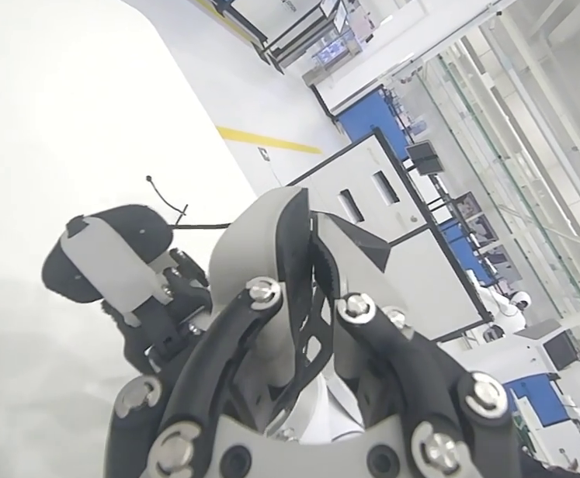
**I'm trying to figure out if pixel (538, 401) or pixel (446, 279) is closer to the camera. Which?
(A) pixel (446, 279) (B) pixel (538, 401)**
A

**How far does the camera sit from pixel (182, 204)?
(A) 44.4 centimetres (B) 24.3 centimetres**
A

**Estimate the distance that separates pixel (182, 204) and pixel (326, 47).
(A) 771.4 centimetres (B) 1416.3 centimetres (C) 420.2 centimetres**
C

**So how far away from us is pixel (453, 119) in this picture?
(A) 926.4 centimetres (B) 213.9 centimetres (C) 102.8 centimetres (D) 445.2 centimetres**
D

**Could you work out the distance between pixel (446, 279) and pixel (538, 401)?
(A) 303.3 centimetres (B) 449.3 centimetres (C) 138.2 centimetres (D) 204.7 centimetres**
A

**Is pixel (326, 47) in excess of 200 centimetres from the lens?
(A) No (B) Yes**
B

